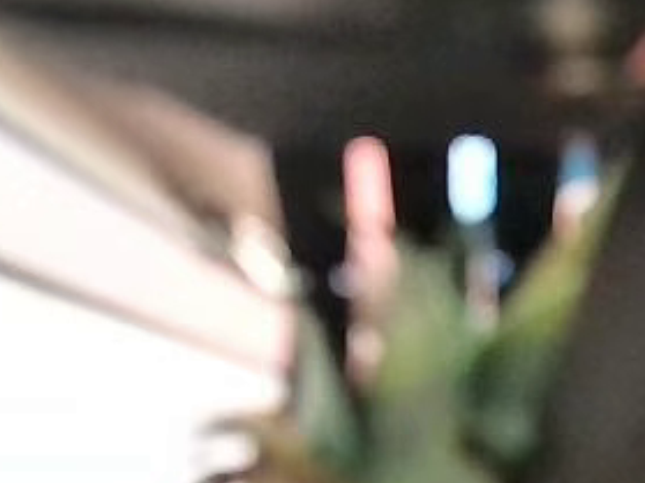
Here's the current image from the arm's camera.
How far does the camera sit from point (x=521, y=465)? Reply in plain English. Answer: That's 8.2 centimetres.
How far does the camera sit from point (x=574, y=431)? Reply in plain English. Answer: That's 6.0 centimetres.
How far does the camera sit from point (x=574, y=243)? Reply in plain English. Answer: That's 11.2 centimetres.
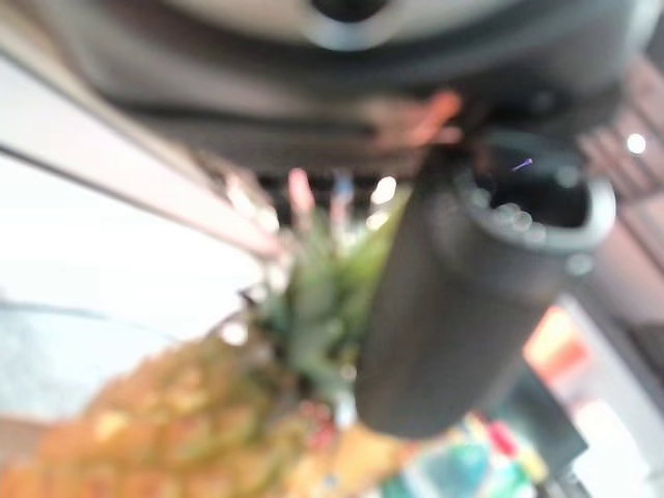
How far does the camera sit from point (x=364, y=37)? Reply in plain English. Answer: That's 4.1 centimetres.
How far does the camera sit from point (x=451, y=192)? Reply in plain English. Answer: That's 4.8 centimetres.
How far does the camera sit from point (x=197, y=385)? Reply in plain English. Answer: That's 10.4 centimetres.
